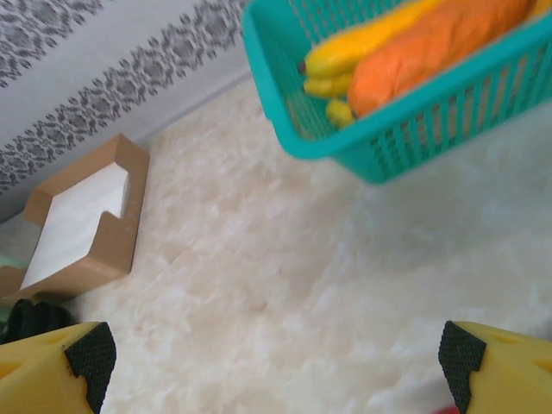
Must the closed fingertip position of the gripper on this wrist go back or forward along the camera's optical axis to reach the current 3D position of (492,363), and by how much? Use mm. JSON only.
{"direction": "back", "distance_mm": 21}

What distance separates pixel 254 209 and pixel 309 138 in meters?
0.138

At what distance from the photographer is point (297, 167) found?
35.8cm

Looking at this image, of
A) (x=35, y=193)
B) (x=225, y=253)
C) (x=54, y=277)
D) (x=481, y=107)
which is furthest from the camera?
(x=35, y=193)

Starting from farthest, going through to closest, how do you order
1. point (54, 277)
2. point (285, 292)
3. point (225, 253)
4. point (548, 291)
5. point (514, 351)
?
point (54, 277), point (225, 253), point (285, 292), point (548, 291), point (514, 351)

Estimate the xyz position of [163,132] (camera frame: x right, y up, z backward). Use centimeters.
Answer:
(-18.3, 12.7, -54.9)

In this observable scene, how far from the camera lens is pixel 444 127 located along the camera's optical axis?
235 millimetres

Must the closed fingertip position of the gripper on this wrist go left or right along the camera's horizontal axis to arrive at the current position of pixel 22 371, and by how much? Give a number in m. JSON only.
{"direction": "left", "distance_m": 0.050}

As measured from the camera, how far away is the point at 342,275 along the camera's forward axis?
27.3 cm

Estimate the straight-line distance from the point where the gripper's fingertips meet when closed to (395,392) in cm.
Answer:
16.5

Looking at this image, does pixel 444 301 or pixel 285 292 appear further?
pixel 285 292

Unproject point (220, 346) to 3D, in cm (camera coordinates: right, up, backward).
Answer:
(-4.9, -12.0, -29.9)

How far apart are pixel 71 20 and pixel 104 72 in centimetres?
7.9

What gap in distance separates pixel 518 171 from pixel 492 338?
0.704 ft

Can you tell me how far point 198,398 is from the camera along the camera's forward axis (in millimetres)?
284

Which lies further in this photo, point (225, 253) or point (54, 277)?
point (54, 277)

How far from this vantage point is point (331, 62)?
0.948ft

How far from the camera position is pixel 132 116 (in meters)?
0.582

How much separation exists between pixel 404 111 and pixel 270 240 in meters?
0.180

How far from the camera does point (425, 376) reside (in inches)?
8.32

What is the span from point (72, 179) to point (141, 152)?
0.141m

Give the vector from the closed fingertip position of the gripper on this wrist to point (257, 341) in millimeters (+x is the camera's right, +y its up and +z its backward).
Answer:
(-16, -74, -189)

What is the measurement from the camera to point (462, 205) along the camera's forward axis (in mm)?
251

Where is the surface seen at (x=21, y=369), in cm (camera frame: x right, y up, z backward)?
(-5.0, -3.1, -6.6)

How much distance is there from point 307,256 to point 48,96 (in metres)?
0.513

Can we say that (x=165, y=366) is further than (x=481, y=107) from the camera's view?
Yes

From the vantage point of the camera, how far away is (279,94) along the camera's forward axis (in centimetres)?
25.4
